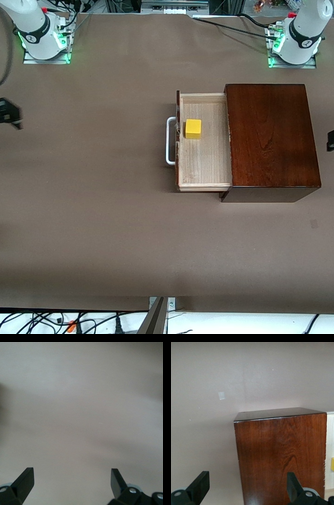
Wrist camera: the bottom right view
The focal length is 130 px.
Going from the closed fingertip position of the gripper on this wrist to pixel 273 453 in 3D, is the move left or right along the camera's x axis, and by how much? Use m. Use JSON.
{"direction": "right", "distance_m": 0.065}

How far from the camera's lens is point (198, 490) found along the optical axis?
123mm

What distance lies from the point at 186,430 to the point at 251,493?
0.368 metres

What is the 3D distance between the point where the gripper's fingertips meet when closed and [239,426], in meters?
0.197

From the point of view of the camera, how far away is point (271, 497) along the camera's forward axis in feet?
1.300

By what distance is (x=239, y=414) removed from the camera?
479 mm

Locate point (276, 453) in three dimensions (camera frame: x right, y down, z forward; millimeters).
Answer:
(68, 86, 370)

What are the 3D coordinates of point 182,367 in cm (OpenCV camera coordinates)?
(-26.8, -21.3, 51.2)

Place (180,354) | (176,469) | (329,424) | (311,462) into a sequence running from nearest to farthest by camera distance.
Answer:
(311,462) < (329,424) < (180,354) < (176,469)

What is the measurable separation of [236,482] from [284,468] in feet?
1.056

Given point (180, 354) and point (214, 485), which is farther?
point (214, 485)

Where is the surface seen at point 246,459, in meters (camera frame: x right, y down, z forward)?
(-0.016, 0.101, 0.369)

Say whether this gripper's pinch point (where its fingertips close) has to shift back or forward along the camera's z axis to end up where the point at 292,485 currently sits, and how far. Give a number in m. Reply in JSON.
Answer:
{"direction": "back", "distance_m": 0.043}

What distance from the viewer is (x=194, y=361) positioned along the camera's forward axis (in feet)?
1.671

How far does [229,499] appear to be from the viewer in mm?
627

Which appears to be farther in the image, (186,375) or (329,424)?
(186,375)

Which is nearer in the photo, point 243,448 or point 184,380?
point 243,448

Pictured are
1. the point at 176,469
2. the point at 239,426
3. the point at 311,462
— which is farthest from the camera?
the point at 176,469

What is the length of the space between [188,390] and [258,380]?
0.284 m

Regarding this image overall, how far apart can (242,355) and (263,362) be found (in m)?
0.086

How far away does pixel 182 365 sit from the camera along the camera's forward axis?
20.10 inches

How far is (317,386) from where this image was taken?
547 mm

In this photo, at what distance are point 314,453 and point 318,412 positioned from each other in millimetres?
118

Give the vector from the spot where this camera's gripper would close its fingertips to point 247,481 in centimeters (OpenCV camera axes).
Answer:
(-0.8, 10.7, 21.9)

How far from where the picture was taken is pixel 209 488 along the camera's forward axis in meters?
0.151

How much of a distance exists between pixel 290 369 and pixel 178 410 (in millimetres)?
484

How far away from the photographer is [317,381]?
54.4 centimetres
